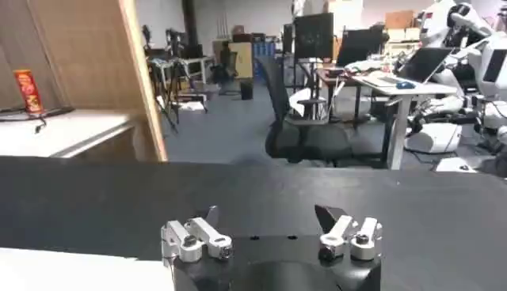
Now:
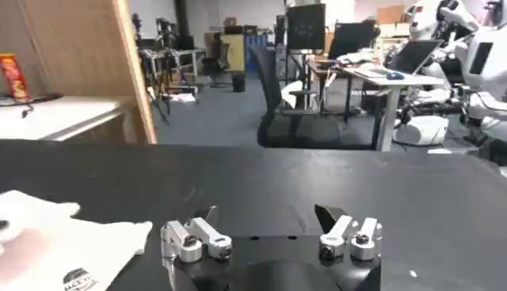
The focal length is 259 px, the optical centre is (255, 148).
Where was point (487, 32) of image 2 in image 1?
[500, 39]
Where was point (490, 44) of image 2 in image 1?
[504, 51]
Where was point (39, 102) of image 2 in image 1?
[52, 116]
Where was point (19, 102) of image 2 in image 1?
[33, 116]
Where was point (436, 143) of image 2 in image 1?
[449, 151]
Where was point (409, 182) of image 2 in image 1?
[423, 205]
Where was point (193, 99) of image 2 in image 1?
[202, 107]
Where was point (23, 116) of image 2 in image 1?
[36, 132]
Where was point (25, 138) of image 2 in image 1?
[37, 155]
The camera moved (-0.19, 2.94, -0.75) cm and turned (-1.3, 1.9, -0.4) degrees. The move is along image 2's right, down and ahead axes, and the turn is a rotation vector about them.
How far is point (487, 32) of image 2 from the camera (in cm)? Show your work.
In image 1: (500, 39)
Lens distortion: small
Without the rotation = (500, 39) rotated by (1.3, -1.9, 0.4) degrees = (487, 37)
Shift in y = 37 − 32 = 5 px, too small to triangulate
Estimated depth ≈ 139.1 cm
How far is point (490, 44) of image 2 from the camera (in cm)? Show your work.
In image 1: (504, 51)
Lens distortion: small
Without the rotation = (504, 51) rotated by (1.3, -1.9, 0.4) degrees = (491, 49)
Shift in y = 49 − 44 = 5 px, too small to triangulate
Estimated depth ≈ 135.4 cm
